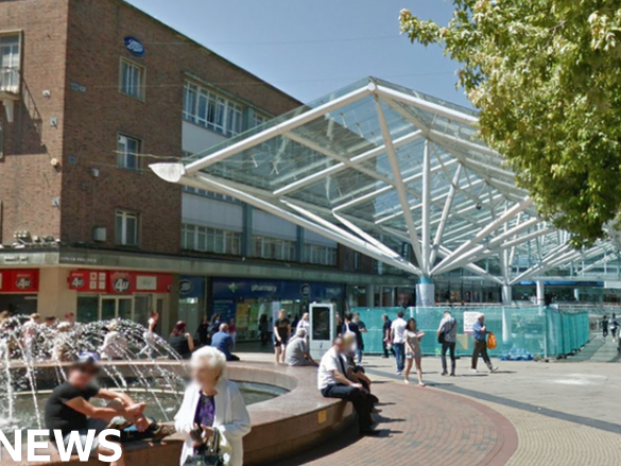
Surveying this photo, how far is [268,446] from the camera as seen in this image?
8.84 metres

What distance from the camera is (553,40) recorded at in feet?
27.9

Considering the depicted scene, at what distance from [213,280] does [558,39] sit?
99.0ft

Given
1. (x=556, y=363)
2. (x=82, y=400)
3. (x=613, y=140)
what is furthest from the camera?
(x=556, y=363)

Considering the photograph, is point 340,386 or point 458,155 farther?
point 458,155

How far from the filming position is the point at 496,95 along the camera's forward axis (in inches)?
438

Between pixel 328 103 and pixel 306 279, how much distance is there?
22.5 meters

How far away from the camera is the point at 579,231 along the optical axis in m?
12.2

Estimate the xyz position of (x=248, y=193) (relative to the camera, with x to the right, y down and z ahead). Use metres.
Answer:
(-2.43, -1.57, 30.86)

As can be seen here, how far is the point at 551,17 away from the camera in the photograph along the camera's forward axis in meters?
9.02

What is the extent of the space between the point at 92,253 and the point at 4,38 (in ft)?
29.2

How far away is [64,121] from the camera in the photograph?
1119 inches

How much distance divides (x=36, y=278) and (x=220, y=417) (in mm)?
25100

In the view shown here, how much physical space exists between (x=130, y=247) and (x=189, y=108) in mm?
8322

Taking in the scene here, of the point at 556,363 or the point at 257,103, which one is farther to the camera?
the point at 257,103

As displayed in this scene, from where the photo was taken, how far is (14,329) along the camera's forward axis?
2397cm

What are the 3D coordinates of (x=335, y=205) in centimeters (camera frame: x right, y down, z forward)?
(121, -131, 3643)

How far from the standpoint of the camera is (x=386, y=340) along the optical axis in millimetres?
27063

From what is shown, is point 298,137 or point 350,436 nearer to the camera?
point 350,436

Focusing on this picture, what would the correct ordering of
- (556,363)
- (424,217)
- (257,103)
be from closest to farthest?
1. (556,363)
2. (424,217)
3. (257,103)

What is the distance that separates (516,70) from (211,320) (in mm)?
24467

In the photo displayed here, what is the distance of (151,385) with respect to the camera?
1608 cm

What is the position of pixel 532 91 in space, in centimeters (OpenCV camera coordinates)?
(322, -205, 1103)
